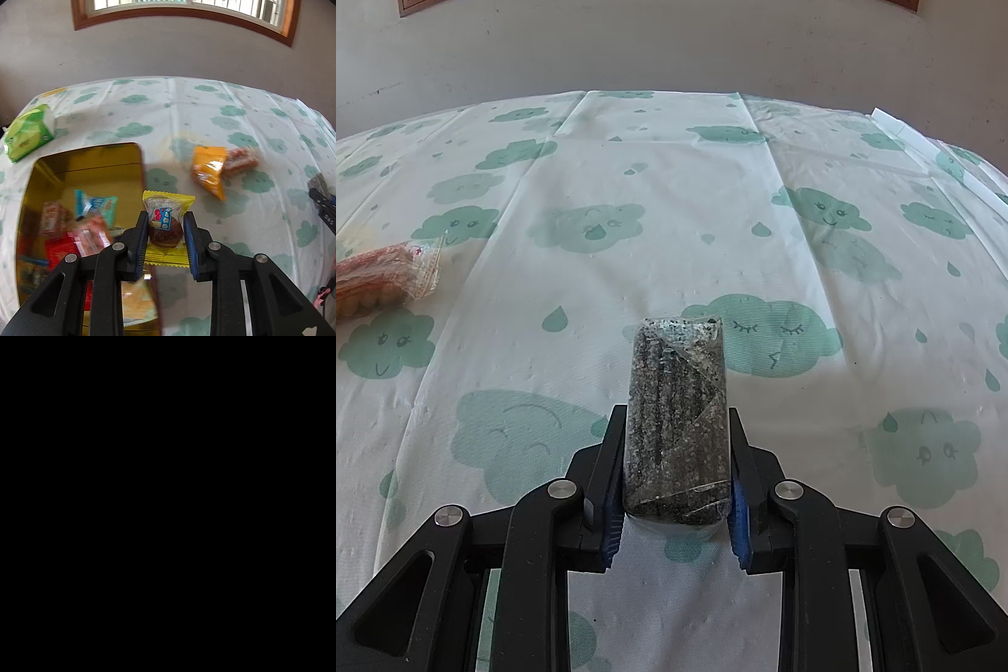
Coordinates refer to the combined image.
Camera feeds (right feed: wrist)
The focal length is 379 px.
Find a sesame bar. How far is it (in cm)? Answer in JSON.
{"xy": [677, 414], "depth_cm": 9.3}
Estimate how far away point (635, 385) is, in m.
0.100
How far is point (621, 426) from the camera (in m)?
0.097
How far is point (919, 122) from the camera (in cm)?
87.8
